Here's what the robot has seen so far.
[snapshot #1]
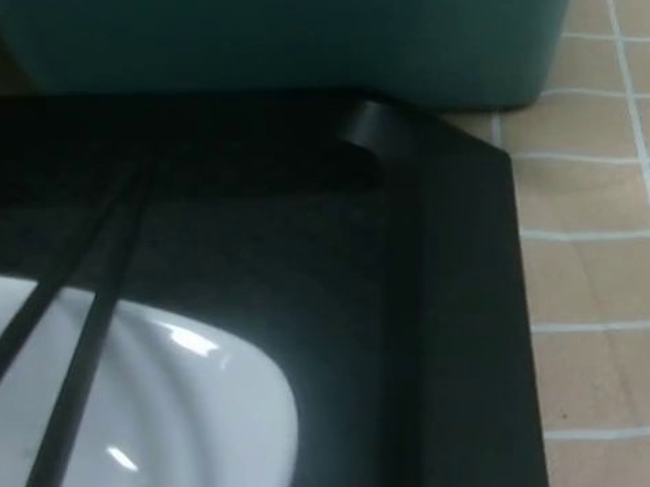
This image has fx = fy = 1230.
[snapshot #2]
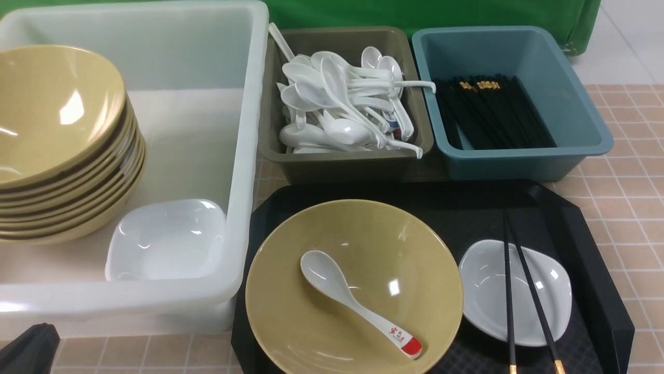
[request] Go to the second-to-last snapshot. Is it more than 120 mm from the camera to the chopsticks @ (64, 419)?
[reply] Yes
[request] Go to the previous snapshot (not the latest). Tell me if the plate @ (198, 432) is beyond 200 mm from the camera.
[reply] Yes
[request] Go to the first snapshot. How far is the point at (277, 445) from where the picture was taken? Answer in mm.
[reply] 268 mm
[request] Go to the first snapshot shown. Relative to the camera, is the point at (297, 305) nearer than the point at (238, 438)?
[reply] No
